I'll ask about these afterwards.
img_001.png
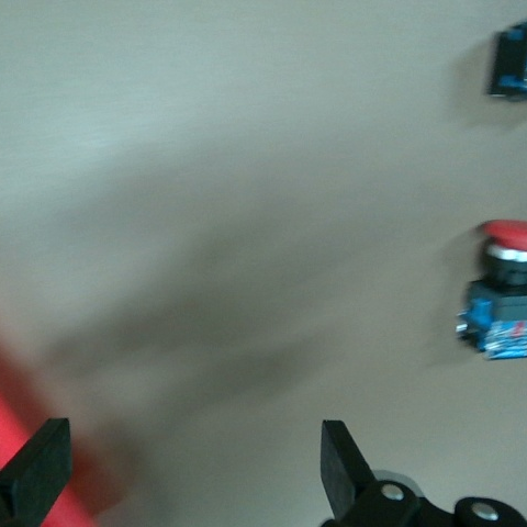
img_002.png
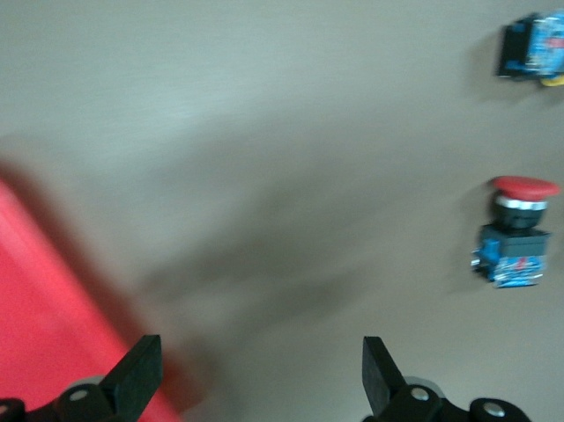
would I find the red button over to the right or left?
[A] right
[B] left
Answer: [A]
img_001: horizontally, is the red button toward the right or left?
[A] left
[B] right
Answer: [B]
